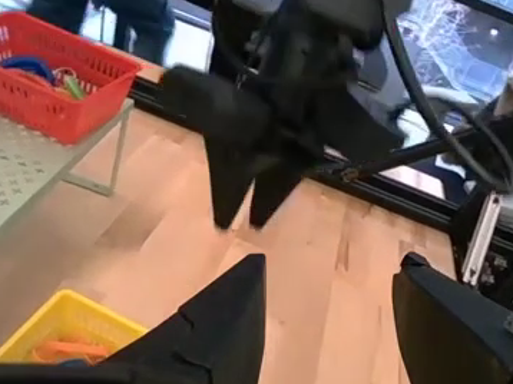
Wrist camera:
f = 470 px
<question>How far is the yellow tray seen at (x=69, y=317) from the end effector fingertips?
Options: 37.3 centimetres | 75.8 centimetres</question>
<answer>37.3 centimetres</answer>
